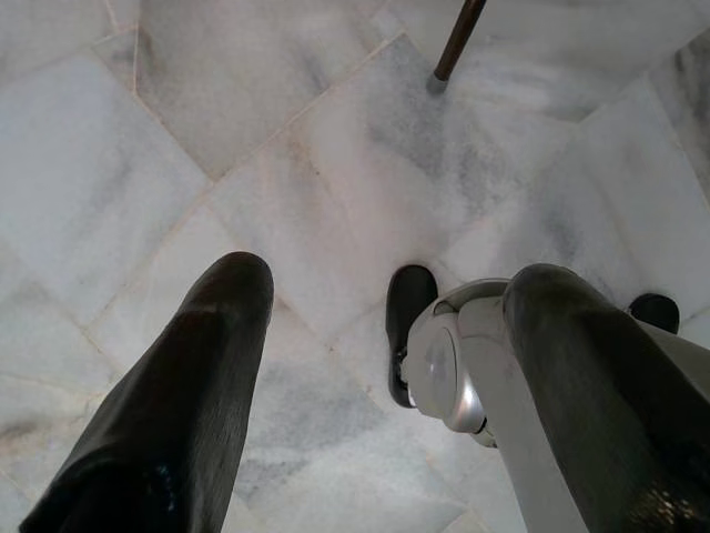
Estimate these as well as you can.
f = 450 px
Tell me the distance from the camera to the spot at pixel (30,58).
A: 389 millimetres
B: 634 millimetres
B: 634 millimetres
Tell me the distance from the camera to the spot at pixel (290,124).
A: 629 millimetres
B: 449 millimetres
A: 629 millimetres
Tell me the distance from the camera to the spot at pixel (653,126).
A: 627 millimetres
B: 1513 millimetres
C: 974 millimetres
A: 627 millimetres
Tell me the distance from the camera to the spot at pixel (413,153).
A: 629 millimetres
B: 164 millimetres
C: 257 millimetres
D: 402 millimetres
A: 629 millimetres
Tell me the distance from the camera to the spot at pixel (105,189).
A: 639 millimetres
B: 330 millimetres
A: 639 millimetres
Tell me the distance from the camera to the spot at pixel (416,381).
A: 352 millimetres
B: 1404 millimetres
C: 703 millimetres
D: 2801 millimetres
A: 352 millimetres
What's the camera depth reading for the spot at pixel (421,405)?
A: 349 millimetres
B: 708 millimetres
A: 349 millimetres
